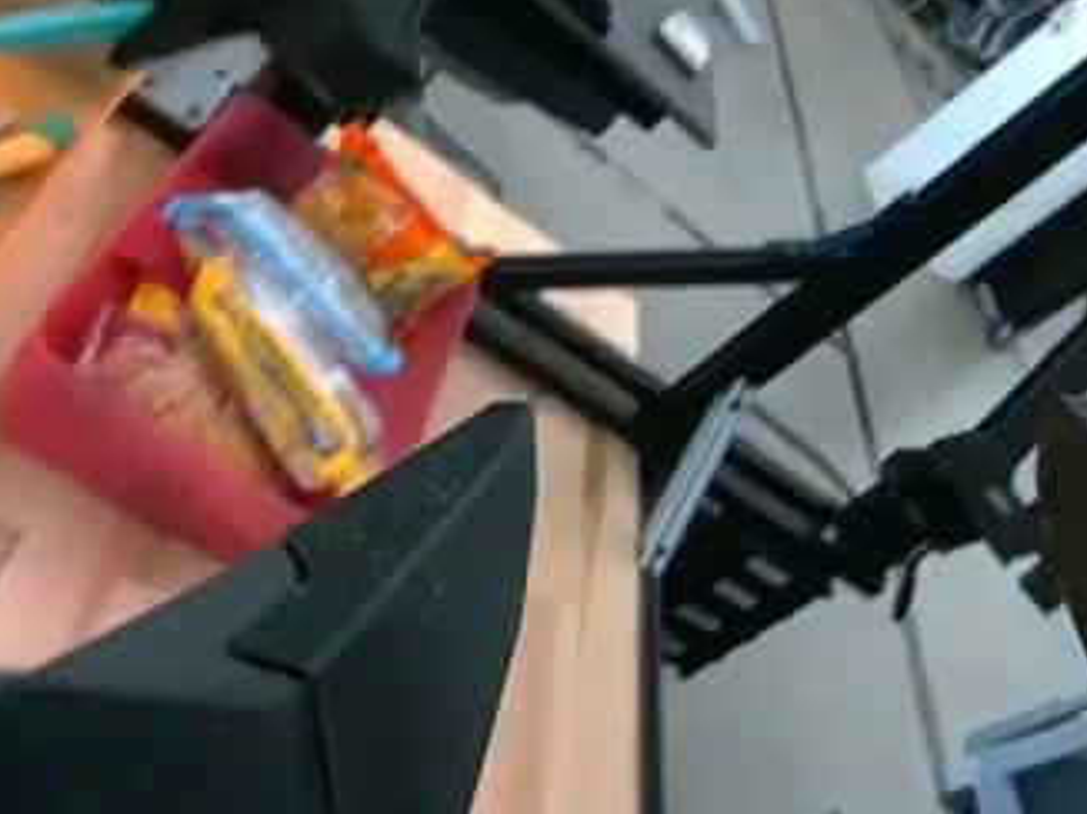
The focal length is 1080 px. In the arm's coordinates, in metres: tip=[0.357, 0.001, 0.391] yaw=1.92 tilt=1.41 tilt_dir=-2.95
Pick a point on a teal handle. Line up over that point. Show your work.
Teal handle: at (81, 25)
Going straight down, the gripper lands: below the picture
Gap right in the picture: about -0.133 m
Gap up in the picture: about 0.345 m
Picture right, in the arm's axes = (cos(yaw), sin(yaw)) = (cos(1.92), sin(1.92)) = (-0.342, 0.940)
Picture up, in the arm's axes = (-sin(yaw), cos(yaw)) = (-0.940, -0.342)
Move = gap right * picture right + gap up * picture up = -0.133 * (-0.342, 0.940) + 0.345 * (-0.940, -0.342) = (-0.279, -0.243) m
New position = tip + move = (0.357, 0.001) + (-0.279, -0.243) = (0.078, -0.242) m
Distance to move = sqrt((-0.279)^2 + (-0.243)^2) = 0.370 m
Lined up to begin with (within 0.02 m)? 0.370 >= 0.02, so no
